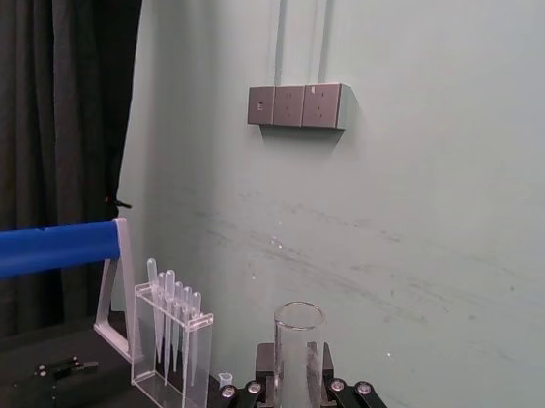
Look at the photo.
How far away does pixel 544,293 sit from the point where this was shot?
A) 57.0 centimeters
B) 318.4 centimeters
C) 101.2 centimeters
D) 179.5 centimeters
A) 57.0 centimeters
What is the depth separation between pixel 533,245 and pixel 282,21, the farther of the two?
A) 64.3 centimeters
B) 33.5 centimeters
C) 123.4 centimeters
B) 33.5 centimeters
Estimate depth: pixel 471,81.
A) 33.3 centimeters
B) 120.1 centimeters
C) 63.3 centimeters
C) 63.3 centimeters
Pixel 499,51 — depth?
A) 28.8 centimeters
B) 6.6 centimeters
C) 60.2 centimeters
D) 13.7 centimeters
C) 60.2 centimeters
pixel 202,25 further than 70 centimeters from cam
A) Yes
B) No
A) Yes
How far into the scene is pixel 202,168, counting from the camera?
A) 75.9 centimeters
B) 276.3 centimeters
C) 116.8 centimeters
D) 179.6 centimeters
C) 116.8 centimeters
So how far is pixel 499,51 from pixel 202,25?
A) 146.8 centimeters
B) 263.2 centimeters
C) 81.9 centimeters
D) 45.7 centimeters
C) 81.9 centimeters
